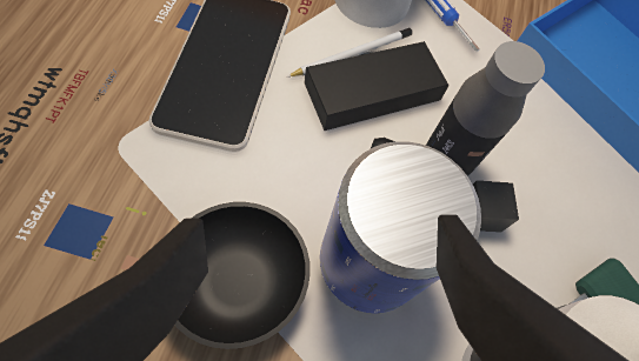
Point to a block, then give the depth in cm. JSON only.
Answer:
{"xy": [497, 205], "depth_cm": 32.0}

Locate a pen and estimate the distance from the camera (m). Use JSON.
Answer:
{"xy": [358, 49], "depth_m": 0.395}

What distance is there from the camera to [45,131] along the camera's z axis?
0.346 metres

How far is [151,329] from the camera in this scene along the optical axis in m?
0.103

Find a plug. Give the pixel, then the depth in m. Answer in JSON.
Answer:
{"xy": [612, 283], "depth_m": 0.317}

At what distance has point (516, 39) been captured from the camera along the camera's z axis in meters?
0.428

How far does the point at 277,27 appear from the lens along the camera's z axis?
0.395 metres

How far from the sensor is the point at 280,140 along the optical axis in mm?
359

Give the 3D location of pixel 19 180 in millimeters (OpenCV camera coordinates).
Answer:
(-201, 0, 329)

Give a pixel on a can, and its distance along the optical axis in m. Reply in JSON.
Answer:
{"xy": [392, 225], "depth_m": 0.220}

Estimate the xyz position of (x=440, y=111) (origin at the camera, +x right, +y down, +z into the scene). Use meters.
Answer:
(0.104, -0.059, 0.384)

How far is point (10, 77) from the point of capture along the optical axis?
1.186ft

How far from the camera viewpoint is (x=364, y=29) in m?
0.414

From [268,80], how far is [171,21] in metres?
0.101

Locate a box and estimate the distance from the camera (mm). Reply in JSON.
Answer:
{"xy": [374, 85], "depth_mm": 361}

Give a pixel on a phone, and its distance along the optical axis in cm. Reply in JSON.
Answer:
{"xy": [221, 71], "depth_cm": 37.1}

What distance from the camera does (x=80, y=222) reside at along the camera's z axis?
32.1 cm
